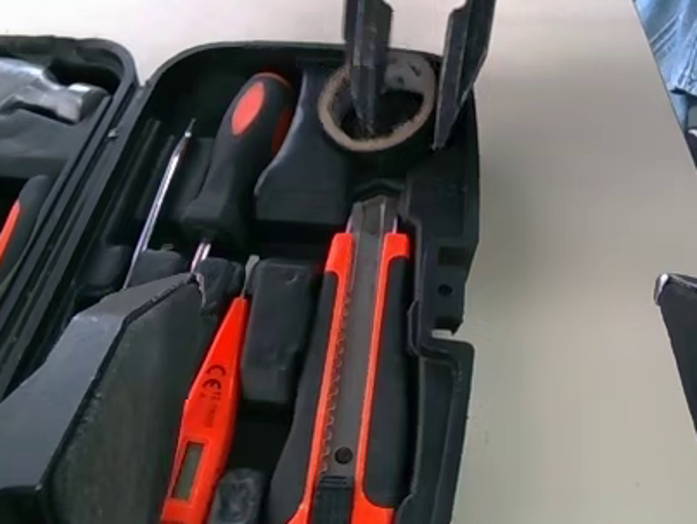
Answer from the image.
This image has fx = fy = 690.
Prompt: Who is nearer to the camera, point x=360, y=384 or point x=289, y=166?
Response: Point x=360, y=384.

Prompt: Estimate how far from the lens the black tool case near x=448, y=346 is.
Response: ~20.5 cm.

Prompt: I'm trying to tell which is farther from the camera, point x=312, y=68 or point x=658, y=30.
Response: Point x=658, y=30.

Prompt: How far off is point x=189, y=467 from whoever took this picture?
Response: ~19.9 cm.

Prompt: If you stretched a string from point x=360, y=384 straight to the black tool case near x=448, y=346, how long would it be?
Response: ~2.9 cm.

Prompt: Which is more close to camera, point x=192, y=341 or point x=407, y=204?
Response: Point x=192, y=341.

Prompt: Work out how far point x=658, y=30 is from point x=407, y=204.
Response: ~89.0 cm.

